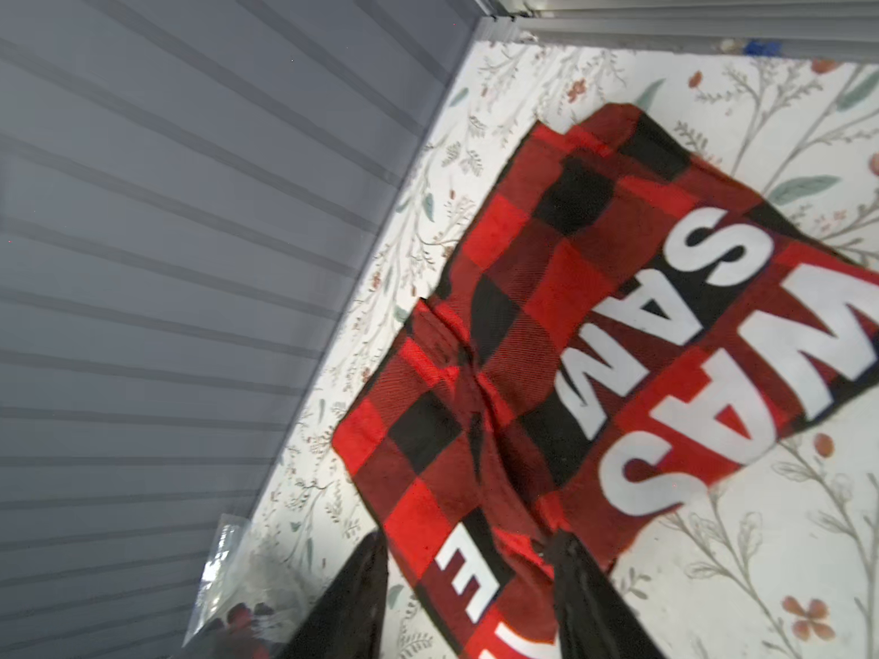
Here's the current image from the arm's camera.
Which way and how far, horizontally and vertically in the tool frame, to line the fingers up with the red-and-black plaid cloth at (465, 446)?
Go 0.2 inches left and 2.6 inches down.

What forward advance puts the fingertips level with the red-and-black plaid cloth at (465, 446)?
Looks like 4.3 inches.

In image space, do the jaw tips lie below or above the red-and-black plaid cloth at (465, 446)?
The jaw tips appear below the red-and-black plaid cloth at (465, 446) in the shot.

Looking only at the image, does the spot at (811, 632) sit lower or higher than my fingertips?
The spot at (811, 632) is lower in the image.

